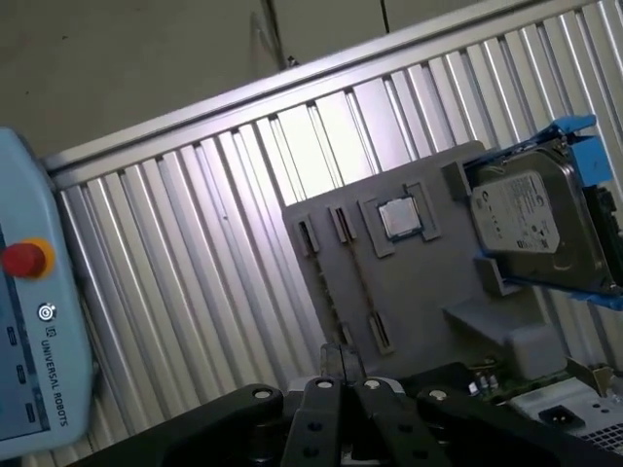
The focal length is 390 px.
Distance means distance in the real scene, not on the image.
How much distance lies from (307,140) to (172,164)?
13.4 cm

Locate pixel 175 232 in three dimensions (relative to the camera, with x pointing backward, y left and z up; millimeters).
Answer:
(-378, 134, 5)

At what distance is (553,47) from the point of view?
37.4 cm

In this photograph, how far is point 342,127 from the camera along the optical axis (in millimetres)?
375

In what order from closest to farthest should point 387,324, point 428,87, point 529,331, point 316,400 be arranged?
point 316,400
point 529,331
point 387,324
point 428,87

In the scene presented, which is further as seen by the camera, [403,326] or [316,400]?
[403,326]

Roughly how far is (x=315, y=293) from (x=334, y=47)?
0.956 metres

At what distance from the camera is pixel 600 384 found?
25.3 cm

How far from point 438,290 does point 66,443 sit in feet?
1.218

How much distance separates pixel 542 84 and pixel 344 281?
27.6 centimetres

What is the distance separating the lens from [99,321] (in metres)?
0.378

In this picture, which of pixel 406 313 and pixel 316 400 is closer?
pixel 316 400

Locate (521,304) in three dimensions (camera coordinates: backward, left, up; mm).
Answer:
(-371, -203, -65)

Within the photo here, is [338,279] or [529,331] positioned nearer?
[529,331]

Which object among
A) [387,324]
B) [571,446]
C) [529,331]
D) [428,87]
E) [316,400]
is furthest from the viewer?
[428,87]

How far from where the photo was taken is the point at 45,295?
13.36 inches

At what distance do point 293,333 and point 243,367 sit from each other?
59 mm

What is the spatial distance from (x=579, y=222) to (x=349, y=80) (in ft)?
0.786

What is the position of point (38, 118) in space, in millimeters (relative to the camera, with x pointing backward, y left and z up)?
(-1168, 840, 367)

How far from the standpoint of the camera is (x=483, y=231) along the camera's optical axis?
35.2 centimetres

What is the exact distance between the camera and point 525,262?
0.302 m

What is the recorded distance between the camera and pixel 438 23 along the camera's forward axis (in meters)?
0.372

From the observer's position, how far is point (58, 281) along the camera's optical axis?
33.9cm
